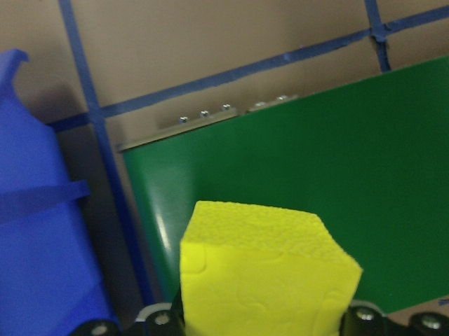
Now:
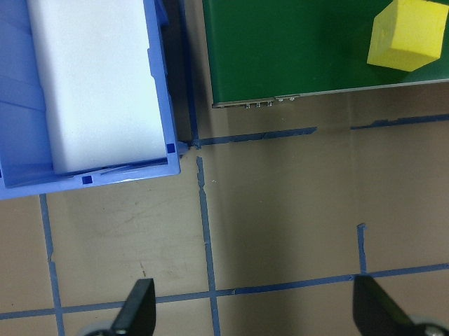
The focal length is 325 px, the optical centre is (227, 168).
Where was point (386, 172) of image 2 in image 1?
out of view
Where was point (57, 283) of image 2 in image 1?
out of view
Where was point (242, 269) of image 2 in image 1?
out of view
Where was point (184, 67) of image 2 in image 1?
[133, 259]
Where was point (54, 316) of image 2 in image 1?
out of view
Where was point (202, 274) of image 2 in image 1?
out of view
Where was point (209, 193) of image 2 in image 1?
out of view
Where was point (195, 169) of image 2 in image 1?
out of view
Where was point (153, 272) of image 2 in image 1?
out of view
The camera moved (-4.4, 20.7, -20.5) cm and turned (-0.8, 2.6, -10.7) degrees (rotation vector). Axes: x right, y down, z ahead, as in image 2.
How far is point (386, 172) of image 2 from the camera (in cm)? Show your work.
Same point in image 1: out of view, so can't triangulate
Depth ≈ 49.6 cm
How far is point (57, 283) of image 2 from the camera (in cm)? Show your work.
Same point in image 1: out of view, so can't triangulate
Depth ≈ 50.1 cm
